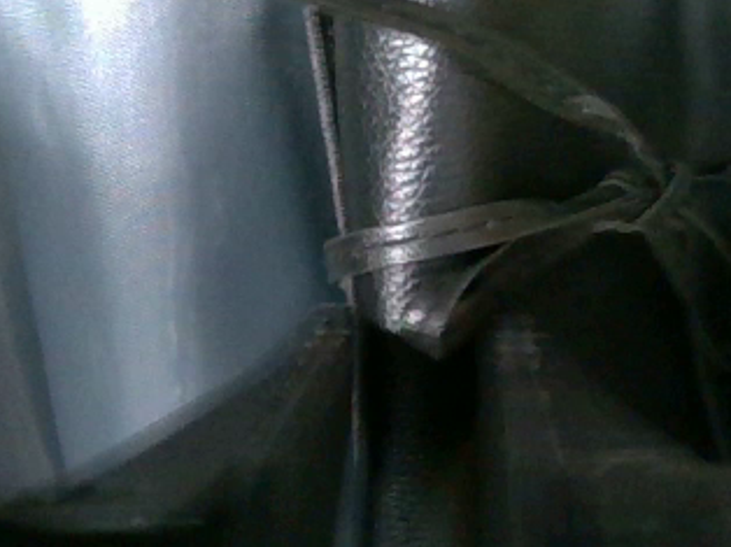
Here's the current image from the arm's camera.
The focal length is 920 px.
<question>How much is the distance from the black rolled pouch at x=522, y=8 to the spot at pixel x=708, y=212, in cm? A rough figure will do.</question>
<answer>~5 centimetres.</answer>
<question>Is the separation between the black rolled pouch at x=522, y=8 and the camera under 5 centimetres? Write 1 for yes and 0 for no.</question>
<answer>0</answer>
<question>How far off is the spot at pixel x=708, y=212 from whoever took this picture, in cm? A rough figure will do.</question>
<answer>~15 centimetres.</answer>
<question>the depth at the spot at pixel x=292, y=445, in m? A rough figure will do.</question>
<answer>~0.10 metres.</answer>
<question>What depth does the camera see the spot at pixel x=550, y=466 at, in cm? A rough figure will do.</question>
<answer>~8 centimetres.</answer>
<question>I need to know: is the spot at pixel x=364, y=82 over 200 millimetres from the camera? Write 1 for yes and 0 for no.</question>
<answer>0</answer>
